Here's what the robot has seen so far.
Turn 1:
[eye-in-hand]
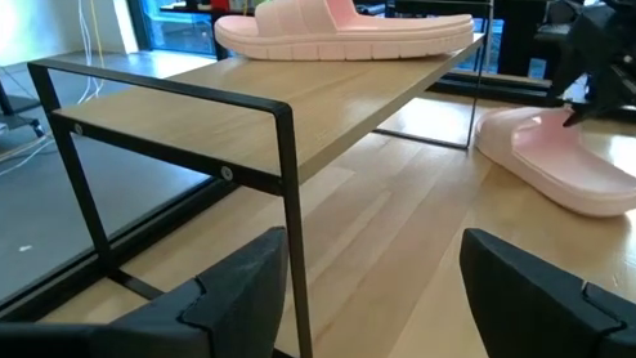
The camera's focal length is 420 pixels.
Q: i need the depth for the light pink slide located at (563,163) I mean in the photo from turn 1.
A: About 44 cm
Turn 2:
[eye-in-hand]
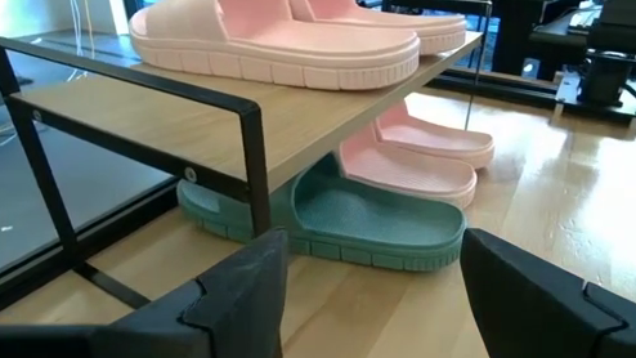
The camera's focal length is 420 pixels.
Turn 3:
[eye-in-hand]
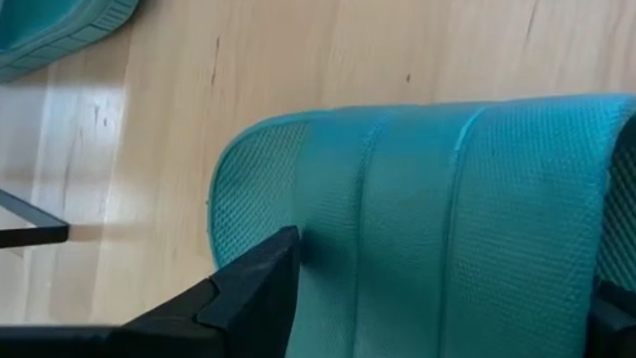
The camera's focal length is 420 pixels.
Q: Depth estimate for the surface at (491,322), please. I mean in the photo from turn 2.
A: About 9 cm
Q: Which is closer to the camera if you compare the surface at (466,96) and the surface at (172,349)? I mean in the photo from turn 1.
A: The surface at (172,349)
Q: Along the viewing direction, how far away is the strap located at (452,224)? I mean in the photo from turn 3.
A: About 8 cm
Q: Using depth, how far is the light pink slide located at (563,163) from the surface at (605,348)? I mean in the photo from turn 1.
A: About 45 cm
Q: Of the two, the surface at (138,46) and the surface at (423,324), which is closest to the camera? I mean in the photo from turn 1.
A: The surface at (423,324)
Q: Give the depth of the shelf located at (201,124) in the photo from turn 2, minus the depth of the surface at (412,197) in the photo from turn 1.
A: -22 cm
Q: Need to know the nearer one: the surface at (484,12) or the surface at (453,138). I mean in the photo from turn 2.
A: The surface at (453,138)
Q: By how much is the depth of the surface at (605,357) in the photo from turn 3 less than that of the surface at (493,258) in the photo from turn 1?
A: 3 cm
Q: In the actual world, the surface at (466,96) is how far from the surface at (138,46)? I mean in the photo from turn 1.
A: About 464 cm
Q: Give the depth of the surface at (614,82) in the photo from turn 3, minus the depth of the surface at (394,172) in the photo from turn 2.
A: -31 cm
